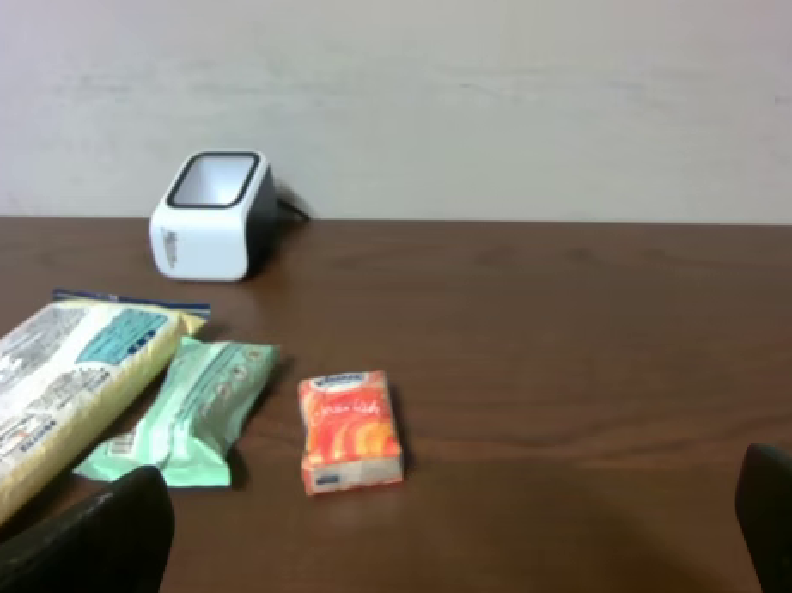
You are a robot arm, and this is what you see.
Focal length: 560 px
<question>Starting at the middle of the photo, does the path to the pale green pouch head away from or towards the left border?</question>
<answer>towards</answer>
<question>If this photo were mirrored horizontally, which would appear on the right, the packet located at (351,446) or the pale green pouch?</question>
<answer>the pale green pouch</answer>
